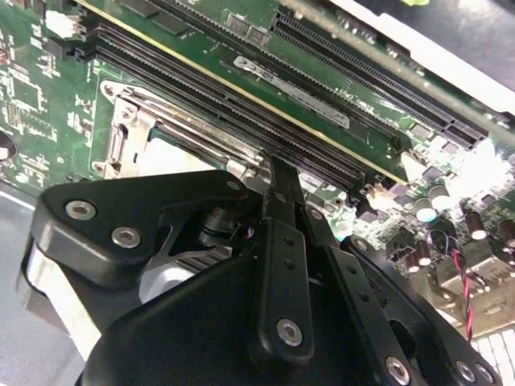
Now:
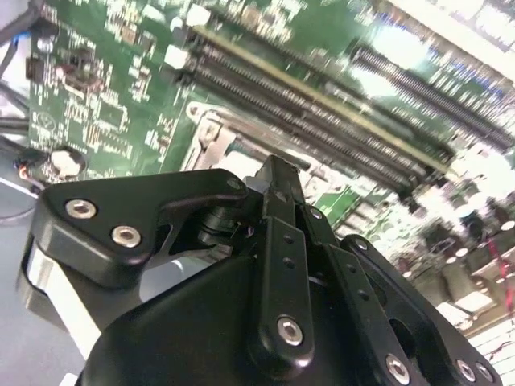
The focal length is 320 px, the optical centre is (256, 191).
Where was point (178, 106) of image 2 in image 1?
[92, 84]
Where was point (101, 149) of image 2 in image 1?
[27, 132]
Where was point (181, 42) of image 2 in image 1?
[57, 4]
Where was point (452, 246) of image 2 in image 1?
[412, 255]
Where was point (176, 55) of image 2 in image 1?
[61, 22]
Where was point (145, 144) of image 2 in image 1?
[68, 127]
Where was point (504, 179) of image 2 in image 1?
[479, 178]
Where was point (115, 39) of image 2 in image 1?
[6, 4]
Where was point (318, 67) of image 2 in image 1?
[239, 35]
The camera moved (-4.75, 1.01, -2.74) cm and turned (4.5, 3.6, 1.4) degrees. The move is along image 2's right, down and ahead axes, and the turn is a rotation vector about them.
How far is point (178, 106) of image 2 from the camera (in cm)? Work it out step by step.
Match in image 1: (92, 84)
Lens distortion: small
Without the rotation = (92, 84) rotated by (-4.5, -3.6, -1.4) degrees = (68, 112)
Disparity in x = 68 − 178 = -110 px
Pixels from centre = 68 − 256 = -188 px
Depth = (focal length × move right − pixels from centre × move ahead) ÷ disparity = (320 × (-4.75) − (-188) × (-2.74)) ÷ (-110) = (-1520 − 515.12) ÷ (-110) = -2035.12 ÷ (-110) = 18.5 cm
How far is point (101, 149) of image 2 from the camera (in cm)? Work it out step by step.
Match in image 1: (27, 132)
Lens distortion: small
Without the rotation = (27, 132) rotated by (-4.5, -3.6, -1.4) degrees = (-3, 161)
Disparity in x = -3 − 101 = -104 px
Pixels from centre = -3 − 256 = -259 px
Depth = (focal length × move right − pixels from centre × move ahead) ÷ disparity = (320 × (-4.75) − (-259) × (-2.74)) ÷ (-104) = (-1520 − 709.66) ÷ (-104) = -2229.66 ÷ (-104) = 21.4 cm
